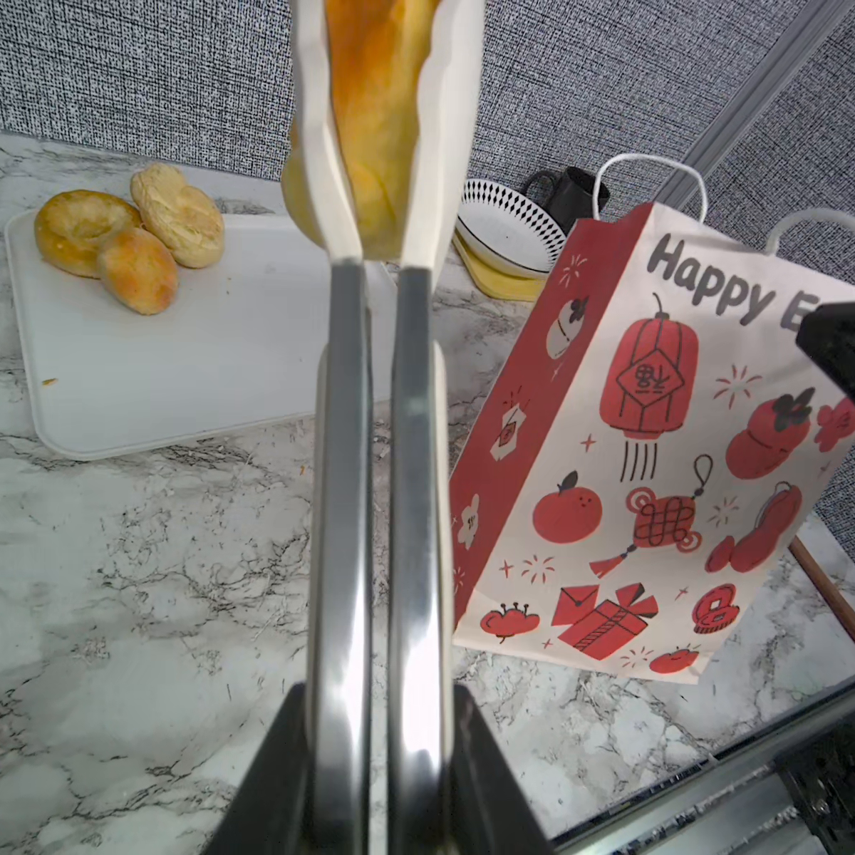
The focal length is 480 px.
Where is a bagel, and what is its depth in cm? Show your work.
Pixel: (82, 215)
Endpoints: (50, 263), (110, 194)
Size in the image = sqrt((110 - 50)^2 + (263 - 194)^2) = 91 px
Physical size: about 8.3 cm
Distance from the camera = focal length * physical size / size in the image = 480 * 8.3 / 91 = 43.8 cm
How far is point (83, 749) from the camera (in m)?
0.268
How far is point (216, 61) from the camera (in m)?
0.534
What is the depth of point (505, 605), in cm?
29.1
